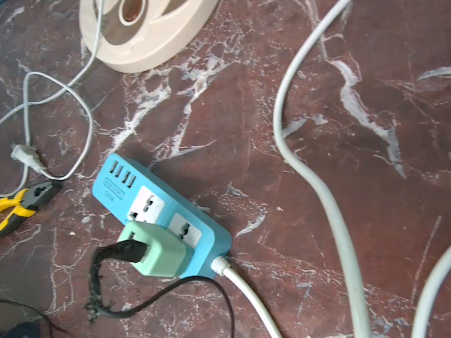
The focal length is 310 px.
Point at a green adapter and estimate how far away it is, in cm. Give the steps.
Location: (159, 251)
Edges: (122, 232), (182, 268)
Apparent size = √((182 - 122)² + (268 - 232)²) = 70 px
Physical size ≈ 5.3 cm
Distance from the camera = focal length × physical size / apparent size = 310 × 5.3 / 70 = 23.5 cm
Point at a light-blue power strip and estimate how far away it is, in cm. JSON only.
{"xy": [159, 209], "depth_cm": 28.5}
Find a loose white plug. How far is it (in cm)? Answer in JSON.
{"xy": [27, 154], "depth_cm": 41.5}
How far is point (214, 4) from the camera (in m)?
0.334
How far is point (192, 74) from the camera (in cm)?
33.6
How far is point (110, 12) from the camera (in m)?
0.369
